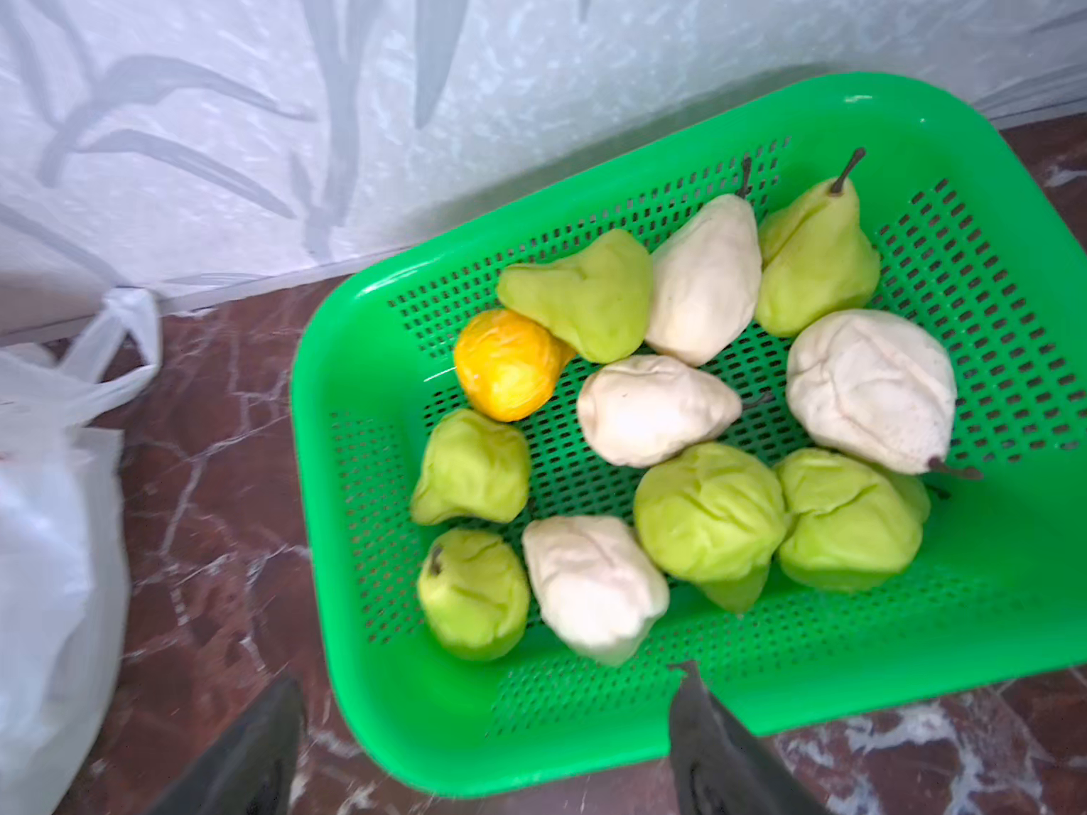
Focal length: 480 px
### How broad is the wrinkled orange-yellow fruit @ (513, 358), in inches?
My estimate is 2.6 inches.

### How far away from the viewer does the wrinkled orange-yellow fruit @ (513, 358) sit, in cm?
Around 28.6 centimeters.

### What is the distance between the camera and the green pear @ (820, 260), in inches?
Its depth is about 9.9 inches.

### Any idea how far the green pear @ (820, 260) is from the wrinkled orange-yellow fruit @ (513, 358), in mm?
Roughly 169 millimeters in a straight line.

